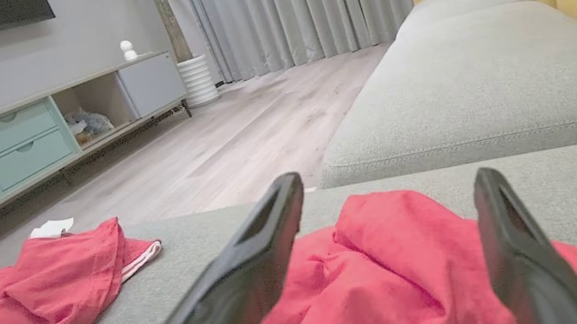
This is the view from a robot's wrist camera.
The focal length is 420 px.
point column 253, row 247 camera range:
9 cm
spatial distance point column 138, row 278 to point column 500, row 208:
41 cm
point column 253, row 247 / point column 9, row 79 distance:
300 cm
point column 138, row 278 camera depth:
44 cm
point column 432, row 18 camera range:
157 cm
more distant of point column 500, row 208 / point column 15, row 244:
point column 15, row 244
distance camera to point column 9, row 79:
264 cm
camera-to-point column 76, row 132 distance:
268 cm
